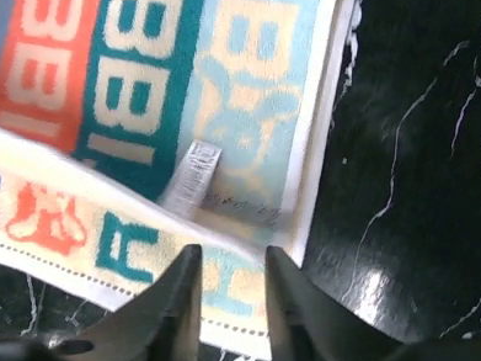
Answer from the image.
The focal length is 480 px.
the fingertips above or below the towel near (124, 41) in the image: below
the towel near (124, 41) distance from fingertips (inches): 6
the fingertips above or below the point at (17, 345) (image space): above
